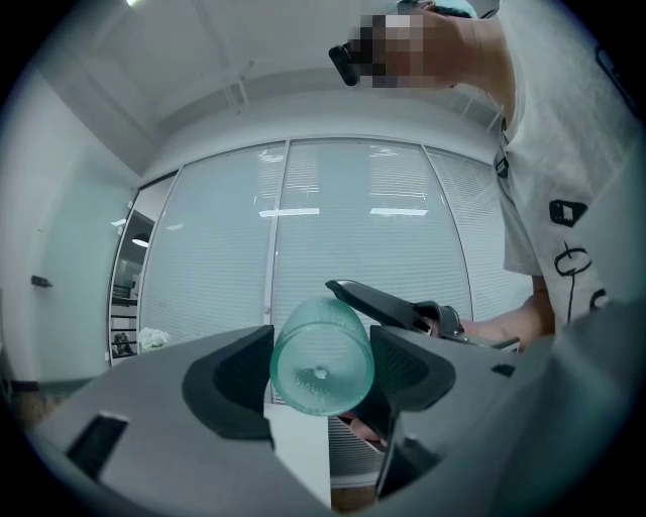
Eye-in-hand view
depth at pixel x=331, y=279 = 0.714 m
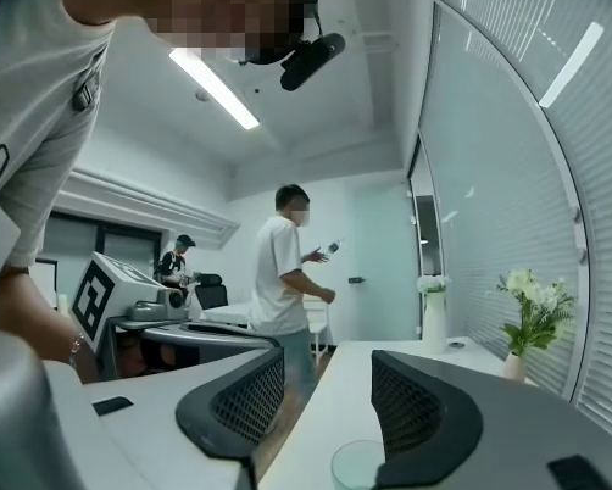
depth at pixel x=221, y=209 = 3.167 m
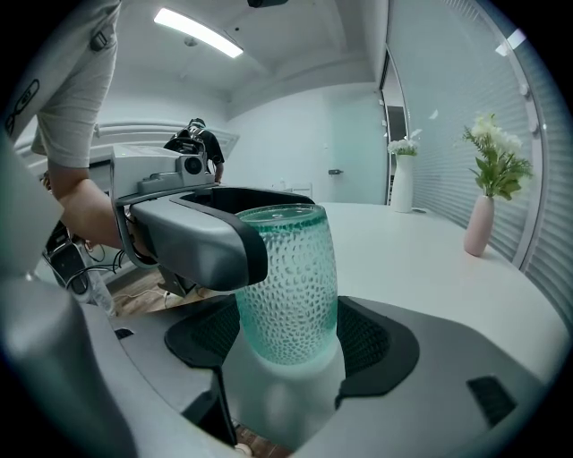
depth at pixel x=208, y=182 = 0.138 m
